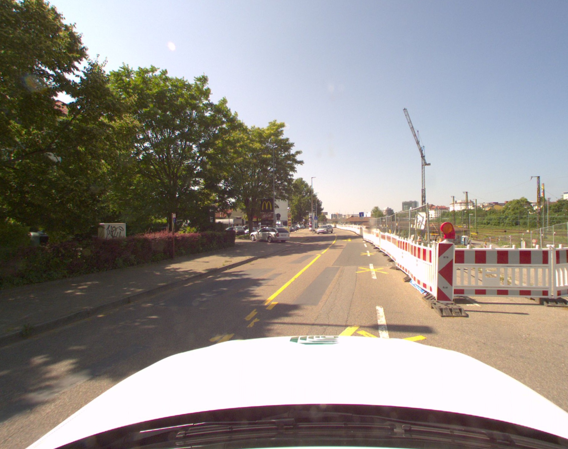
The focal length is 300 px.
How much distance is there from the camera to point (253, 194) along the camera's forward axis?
32495 millimetres

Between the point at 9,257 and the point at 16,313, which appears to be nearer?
the point at 16,313

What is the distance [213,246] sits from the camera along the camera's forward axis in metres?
17.9

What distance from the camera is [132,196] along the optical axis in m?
21.5

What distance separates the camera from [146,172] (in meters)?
25.4

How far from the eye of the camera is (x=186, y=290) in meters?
7.95

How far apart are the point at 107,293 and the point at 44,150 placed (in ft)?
17.8

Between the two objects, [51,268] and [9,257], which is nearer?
[9,257]

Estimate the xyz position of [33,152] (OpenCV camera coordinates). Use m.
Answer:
(-7.28, -2.09, 9.45)

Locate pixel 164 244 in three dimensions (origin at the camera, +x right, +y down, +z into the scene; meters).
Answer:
(-4.99, 0.83, 13.25)

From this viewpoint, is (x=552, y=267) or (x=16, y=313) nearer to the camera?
(x=16, y=313)

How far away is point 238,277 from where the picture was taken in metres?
9.53

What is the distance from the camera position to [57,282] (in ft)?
28.3

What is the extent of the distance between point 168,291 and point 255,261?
624cm

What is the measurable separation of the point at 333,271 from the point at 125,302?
5.77 metres

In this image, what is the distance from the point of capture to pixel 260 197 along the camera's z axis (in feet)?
109

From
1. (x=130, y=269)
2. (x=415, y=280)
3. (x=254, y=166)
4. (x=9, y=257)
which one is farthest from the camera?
(x=254, y=166)

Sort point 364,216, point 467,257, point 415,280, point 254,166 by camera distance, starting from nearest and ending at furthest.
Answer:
point 467,257, point 415,280, point 254,166, point 364,216

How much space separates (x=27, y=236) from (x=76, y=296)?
961 cm

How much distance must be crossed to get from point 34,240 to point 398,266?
16734 millimetres

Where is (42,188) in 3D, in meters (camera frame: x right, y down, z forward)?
(-6.94, -1.04, 9.33)

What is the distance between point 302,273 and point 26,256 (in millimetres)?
7091

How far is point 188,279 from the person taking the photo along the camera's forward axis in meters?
9.09
